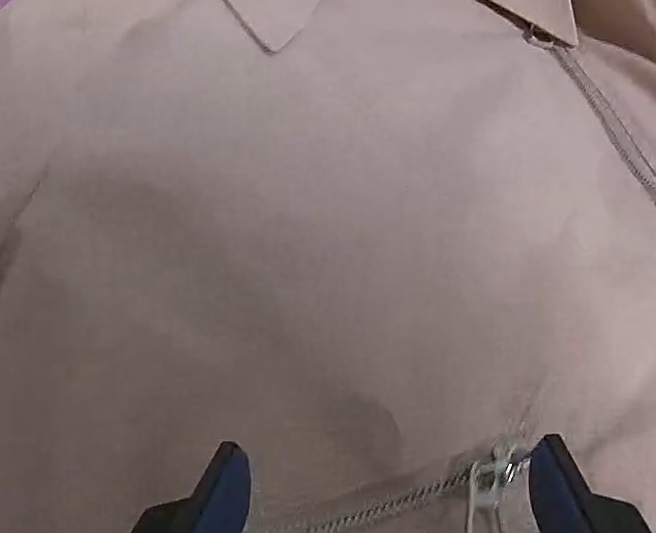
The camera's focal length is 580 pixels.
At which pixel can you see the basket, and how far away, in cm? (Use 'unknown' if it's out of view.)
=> unknown
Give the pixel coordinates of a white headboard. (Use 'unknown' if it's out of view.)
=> unknown
